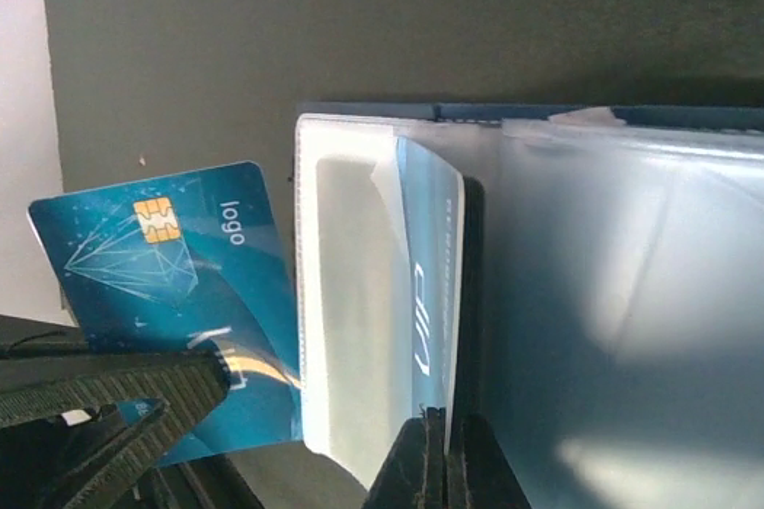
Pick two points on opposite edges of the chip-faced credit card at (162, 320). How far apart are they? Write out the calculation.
True size: about 5.2 cm
Endpoints: (85, 336), (292, 294)
Size in pixels = sqrt((292 - 85)^2 + (336 - 294)^2) = 211 px
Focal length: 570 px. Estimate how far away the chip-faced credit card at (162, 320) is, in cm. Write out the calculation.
Depth = focal length * true size / size in pixels = 570 * 5.2 / 211 = 14.0 cm
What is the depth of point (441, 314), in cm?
10.7
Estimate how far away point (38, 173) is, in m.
0.52
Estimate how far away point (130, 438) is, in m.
0.15
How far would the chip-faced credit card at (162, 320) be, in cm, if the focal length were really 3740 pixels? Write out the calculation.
Depth = focal length * true size / size in pixels = 3740 * 5.2 / 211 = 92.2 cm
